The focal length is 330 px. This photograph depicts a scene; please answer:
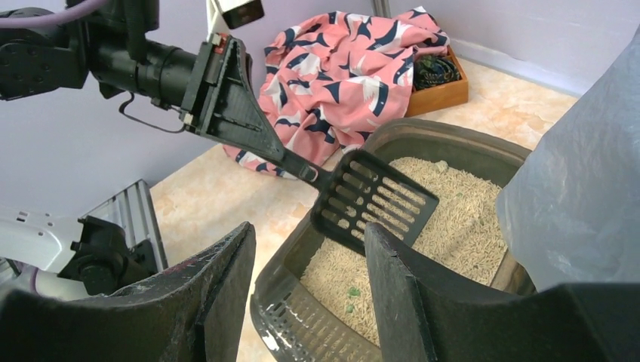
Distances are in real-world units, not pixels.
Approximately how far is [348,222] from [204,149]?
0.57 meters

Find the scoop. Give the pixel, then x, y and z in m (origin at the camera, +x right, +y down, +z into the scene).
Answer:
(373, 200), at (0.058, 0.018, 0.351)

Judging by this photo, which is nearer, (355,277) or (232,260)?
(232,260)

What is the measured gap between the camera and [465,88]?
0.56 m

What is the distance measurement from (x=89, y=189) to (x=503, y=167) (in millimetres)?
810

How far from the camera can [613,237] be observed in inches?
5.01

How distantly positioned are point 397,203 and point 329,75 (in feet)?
1.32

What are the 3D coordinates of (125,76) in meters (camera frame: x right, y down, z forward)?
(-0.189, -0.103, 0.314)

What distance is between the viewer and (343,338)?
0.33 meters

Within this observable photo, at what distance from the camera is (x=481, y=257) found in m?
0.39

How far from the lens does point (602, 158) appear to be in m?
0.14

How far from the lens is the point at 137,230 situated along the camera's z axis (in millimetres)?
648

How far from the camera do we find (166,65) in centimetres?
30.8

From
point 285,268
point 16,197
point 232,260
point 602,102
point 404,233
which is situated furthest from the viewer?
point 16,197

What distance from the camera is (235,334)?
110mm

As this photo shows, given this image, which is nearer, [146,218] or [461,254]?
[461,254]

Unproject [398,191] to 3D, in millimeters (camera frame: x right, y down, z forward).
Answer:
(84, 10, 351)

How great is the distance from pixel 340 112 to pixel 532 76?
353 millimetres
